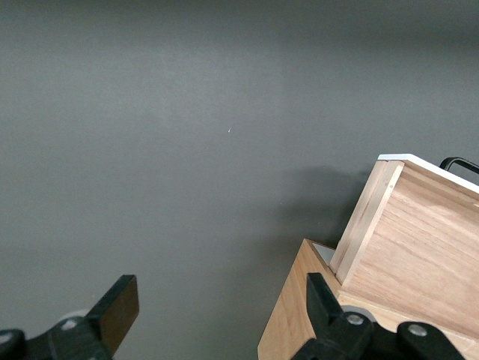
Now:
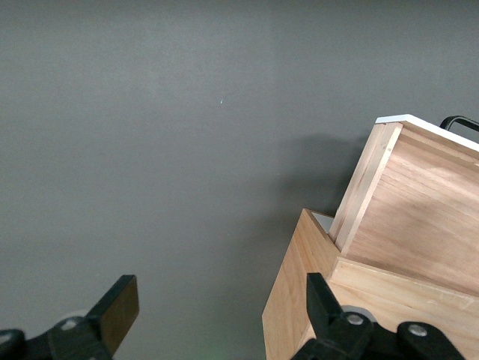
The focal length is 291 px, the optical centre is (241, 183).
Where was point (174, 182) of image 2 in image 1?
[178, 206]
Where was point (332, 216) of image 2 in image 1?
[333, 248]
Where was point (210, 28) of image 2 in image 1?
[223, 61]
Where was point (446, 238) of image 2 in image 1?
[446, 276]
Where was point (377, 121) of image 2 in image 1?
[379, 157]
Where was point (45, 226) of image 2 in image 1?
[45, 242]
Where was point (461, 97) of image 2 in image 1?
[459, 138]
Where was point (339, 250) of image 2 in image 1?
[340, 284]
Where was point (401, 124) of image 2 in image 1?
[403, 162]
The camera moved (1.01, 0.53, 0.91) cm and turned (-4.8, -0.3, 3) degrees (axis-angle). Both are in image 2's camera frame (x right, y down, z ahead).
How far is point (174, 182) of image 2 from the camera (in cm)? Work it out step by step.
Same point in image 1: (178, 206)
Lens distortion: small
Corrected for the turn = (178, 206) rotated by (4.8, 0.3, -3) degrees = (180, 185)
Parallax in x = 180 - 174 = 6 px, too small to triangulate
Depth by eye ≈ 55.0 cm
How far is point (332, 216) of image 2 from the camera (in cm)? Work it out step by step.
Same point in image 1: (333, 248)
Lens distortion: small
Corrected for the turn = (333, 248) rotated by (4.8, 0.3, -3) degrees = (336, 218)
Parallax in x = 336 - 332 = 4 px, too small to triangulate
Depth by eye ≈ 56.7 cm
